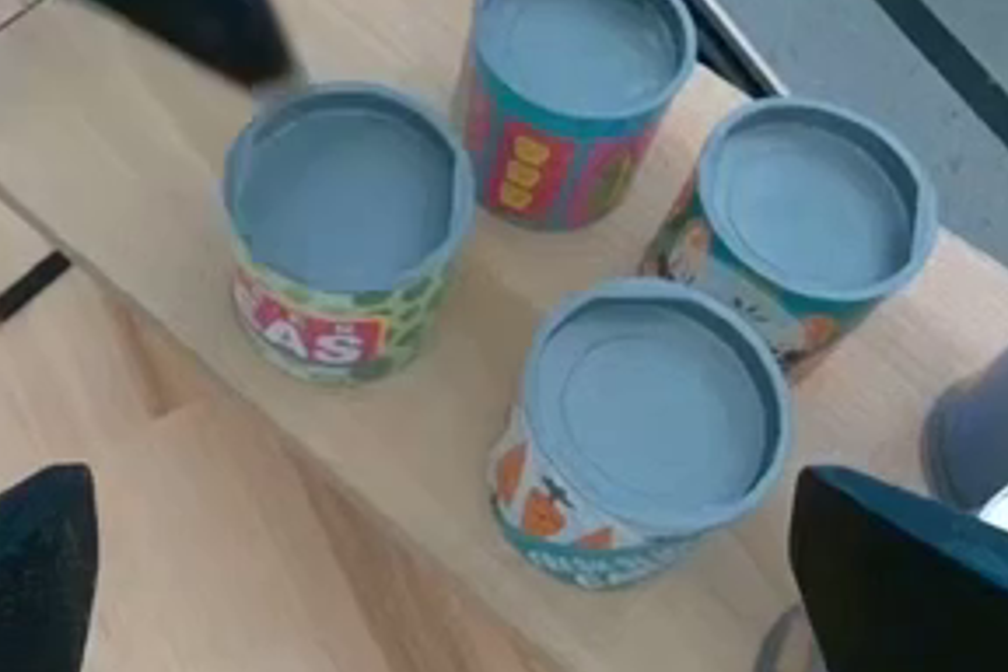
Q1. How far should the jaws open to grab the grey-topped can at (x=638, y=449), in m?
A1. That'd be about 0.06 m.

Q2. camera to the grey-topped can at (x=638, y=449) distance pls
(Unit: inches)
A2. Looks like 11 in.

